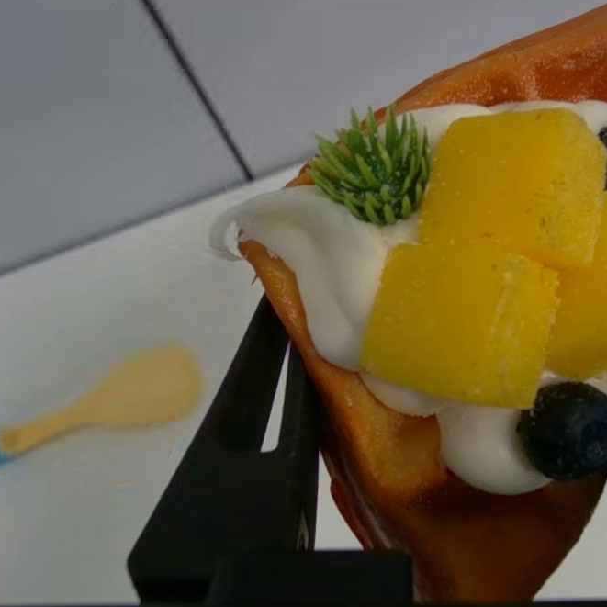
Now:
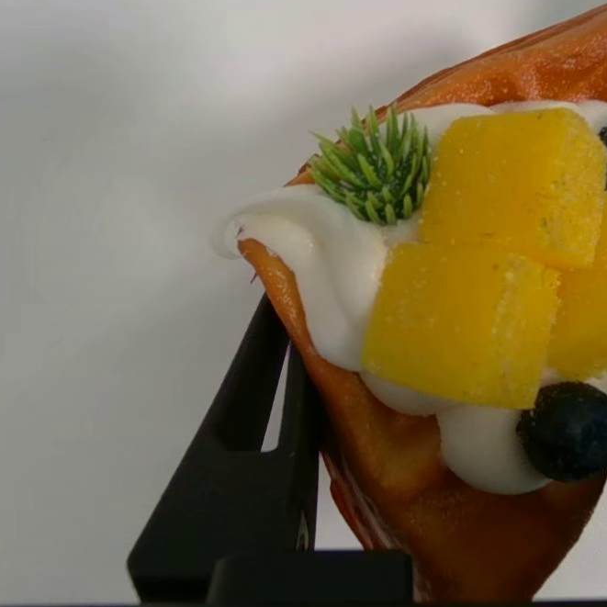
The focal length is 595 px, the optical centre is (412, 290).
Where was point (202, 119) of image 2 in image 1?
hidden
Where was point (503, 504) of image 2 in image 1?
on the gripper
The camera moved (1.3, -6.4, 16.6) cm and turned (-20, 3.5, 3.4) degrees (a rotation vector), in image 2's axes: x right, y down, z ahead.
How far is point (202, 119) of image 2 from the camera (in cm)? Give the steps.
In image 1: hidden, so can't triangulate
Depth ≈ 16.3 cm
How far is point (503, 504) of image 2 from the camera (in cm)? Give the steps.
In image 1: it moves with the camera, so can't triangulate
Depth ≈ 9.3 cm
